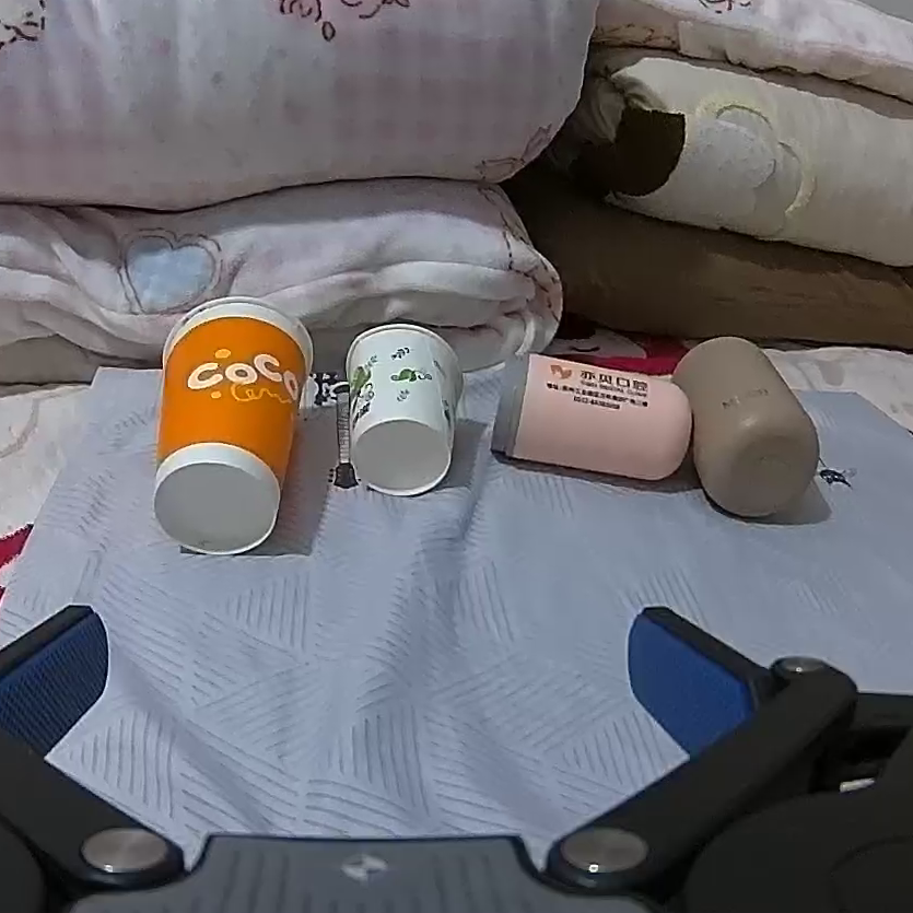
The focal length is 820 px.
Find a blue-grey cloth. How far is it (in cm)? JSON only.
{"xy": [412, 668], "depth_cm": 32.8}
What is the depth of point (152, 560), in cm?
38.1
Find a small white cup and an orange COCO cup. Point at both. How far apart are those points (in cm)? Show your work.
Small white cup: at (406, 383), depth ≈ 43.1 cm
Orange COCO cup: at (236, 362), depth ≈ 41.3 cm
Difference across the image ≈ 8.8 cm
Depth difference = 43.1 − 41.3 = 1.8 cm
Distance = √(difference across the image² + depth difference²) = √(8.8² + 1.8²) = 9.0 cm
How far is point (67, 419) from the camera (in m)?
0.504
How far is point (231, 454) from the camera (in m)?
0.364
